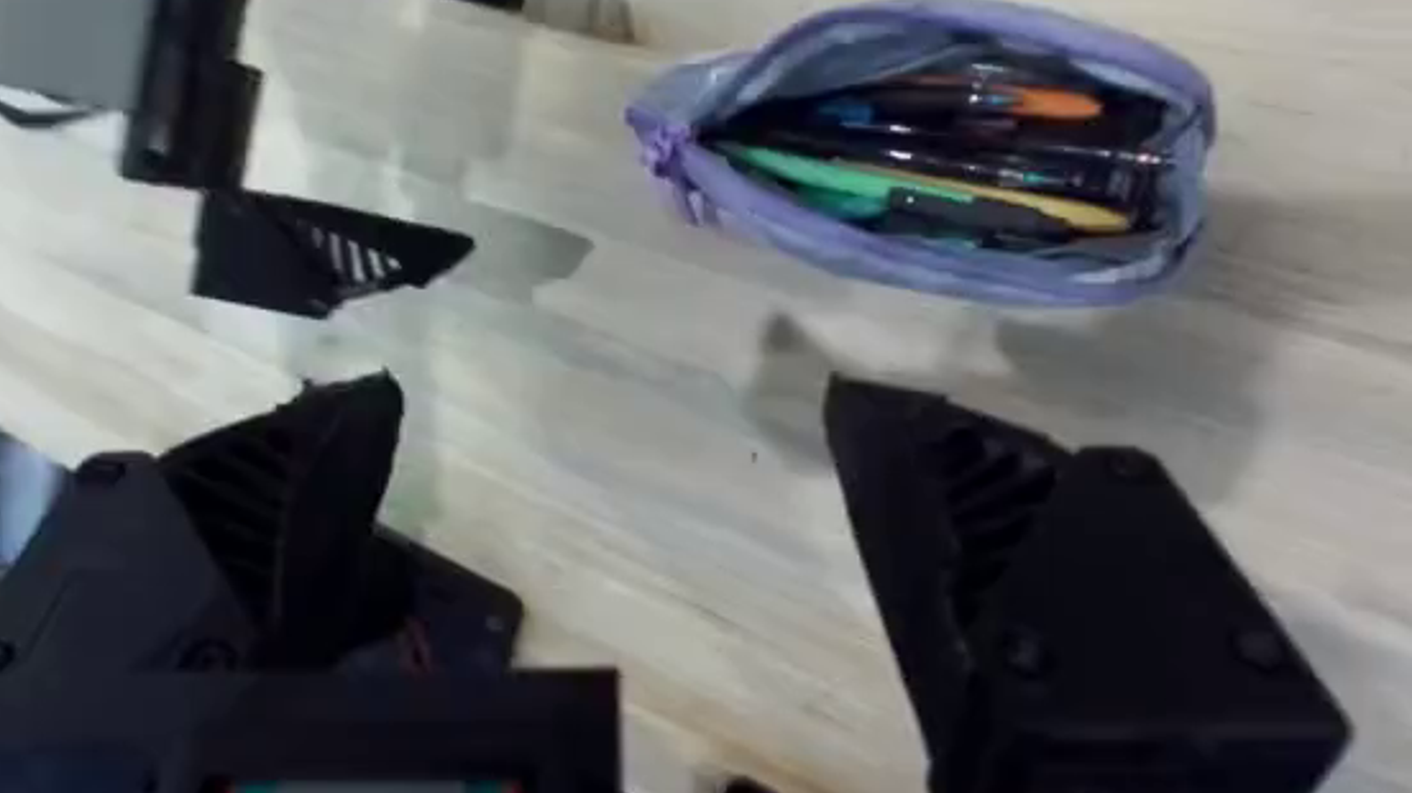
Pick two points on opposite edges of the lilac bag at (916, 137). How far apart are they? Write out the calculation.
True size ~ 20.6 cm
Edges: (644, 90), (1201, 188)
Size in pixels = sqrt((1201 - 644)**2 + (188 - 90)**2) = 566 px
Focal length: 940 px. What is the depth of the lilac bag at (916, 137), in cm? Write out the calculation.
Distance from the camera = focal length * true size / size in pixels = 940 * 20.6 / 566 = 34.2 cm
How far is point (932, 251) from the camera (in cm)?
31.7
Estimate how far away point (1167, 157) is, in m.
0.329
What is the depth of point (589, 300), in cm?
46.9
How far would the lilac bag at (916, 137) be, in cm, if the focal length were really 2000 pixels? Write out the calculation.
Distance from the camera = focal length * true size / size in pixels = 2000 * 20.6 / 566 = 72.8 cm
